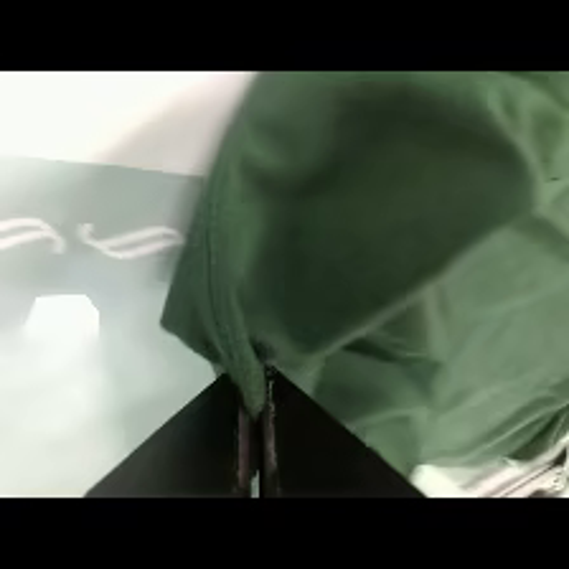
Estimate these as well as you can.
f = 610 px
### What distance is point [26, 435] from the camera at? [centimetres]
17.8 centimetres

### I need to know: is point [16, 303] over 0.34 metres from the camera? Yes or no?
no

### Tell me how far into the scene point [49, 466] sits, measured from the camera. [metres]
0.191 metres

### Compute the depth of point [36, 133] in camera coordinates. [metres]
0.129 metres

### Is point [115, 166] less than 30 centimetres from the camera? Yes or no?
yes

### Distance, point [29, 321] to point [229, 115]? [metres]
0.073 metres

